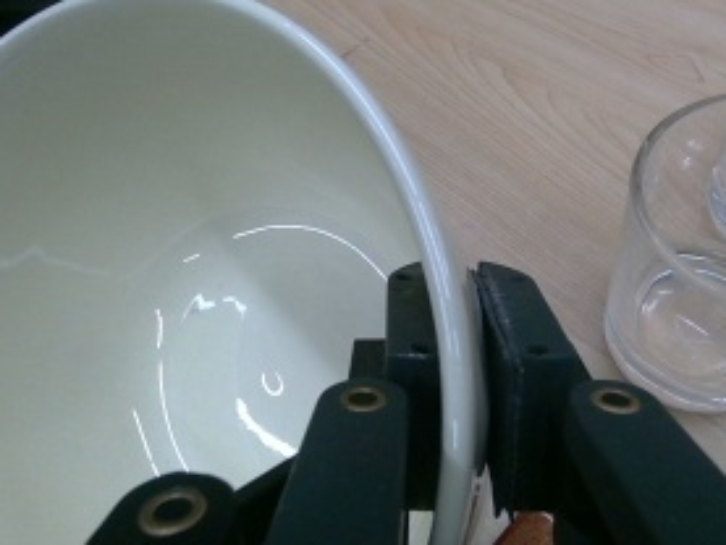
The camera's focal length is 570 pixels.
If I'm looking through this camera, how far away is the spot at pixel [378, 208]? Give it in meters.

0.151 m or so.

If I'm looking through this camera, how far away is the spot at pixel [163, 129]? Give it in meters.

0.165 m or so.

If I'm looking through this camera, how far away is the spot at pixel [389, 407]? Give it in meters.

0.068 m or so.

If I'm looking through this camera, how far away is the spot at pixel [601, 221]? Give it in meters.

0.238 m or so.

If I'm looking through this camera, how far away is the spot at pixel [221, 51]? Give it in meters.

0.123 m or so.

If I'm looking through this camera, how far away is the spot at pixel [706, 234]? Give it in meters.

0.216 m or so.

